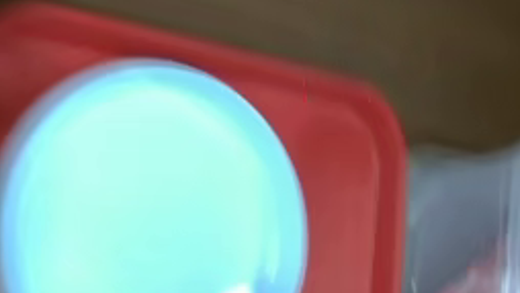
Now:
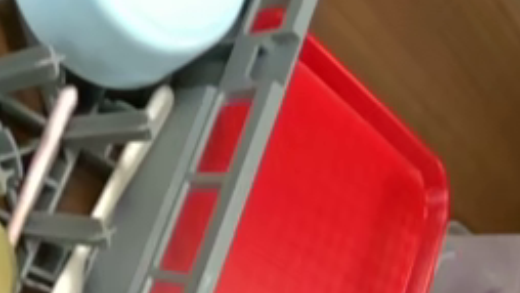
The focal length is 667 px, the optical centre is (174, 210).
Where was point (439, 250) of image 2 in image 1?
[407, 198]
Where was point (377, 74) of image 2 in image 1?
[239, 12]
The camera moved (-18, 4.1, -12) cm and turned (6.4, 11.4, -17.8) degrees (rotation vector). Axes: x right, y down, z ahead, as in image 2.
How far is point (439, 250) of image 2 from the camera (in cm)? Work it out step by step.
Same point in image 1: (407, 198)
Lens distortion: small
With the camera's turn undone = (407, 198) rotated by (-6.4, -11.4, 17.8) degrees = (251, 320)
Parallax in x = 251 − 439 = -188 px
Pixels from centre = 251 − 174 = 77 px
Depth = (focal length × move right − pixels from centre × move ahead) ÷ parallax = (667 × (-18) − 77 × (-12)) ÷ (-188) = (-12006 − (-924)) ÷ (-188) = -11082 ÷ (-188) = 58.9 cm
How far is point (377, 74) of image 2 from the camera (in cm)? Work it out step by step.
Same point in image 1: (239, 12)
Lens distortion: small
With the camera's turn undone = (239, 12) rotated by (-6.4, -11.4, 17.8) degrees = (152, 99)
Parallax in x = 152 − 377 = -225 px
Pixels from centre = 152 − 174 = -22 px
Depth = (focal length × move right − pixels from centre × move ahead) ÷ parallax = (667 × (-18) − (-22) × (-12)) ÷ (-225) = (-12006 − 264) ÷ (-225) = -12270 ÷ (-225) = 54.5 cm
